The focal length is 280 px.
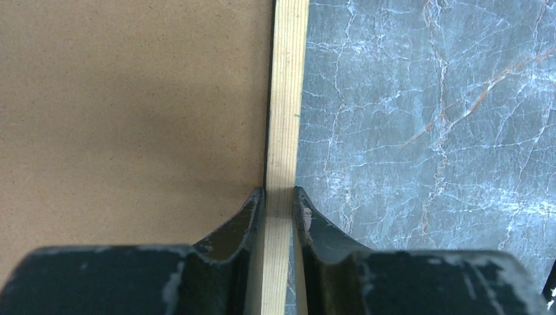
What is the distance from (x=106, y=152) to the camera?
145mm

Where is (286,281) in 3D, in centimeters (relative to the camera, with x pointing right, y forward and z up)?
(0.3, 17.5, -7.6)

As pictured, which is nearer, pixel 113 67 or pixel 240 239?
pixel 240 239

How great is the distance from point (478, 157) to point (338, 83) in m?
0.092

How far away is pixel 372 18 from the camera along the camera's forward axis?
142 mm

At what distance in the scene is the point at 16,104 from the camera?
0.137 metres

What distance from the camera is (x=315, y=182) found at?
6.35 inches

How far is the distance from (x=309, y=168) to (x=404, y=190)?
5.7cm

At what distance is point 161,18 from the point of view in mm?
132

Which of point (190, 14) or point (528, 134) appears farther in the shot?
point (528, 134)

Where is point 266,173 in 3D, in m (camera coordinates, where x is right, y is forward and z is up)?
(-0.008, 0.147, -0.008)

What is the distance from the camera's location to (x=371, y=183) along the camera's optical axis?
16.3 centimetres

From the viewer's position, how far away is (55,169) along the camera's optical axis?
146 mm

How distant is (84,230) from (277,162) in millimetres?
113

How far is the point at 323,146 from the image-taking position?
157mm

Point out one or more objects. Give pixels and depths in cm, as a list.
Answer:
- backing board (131,98): 13.9 cm

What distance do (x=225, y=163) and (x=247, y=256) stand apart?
8.8 cm

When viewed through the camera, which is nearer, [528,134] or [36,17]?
[36,17]
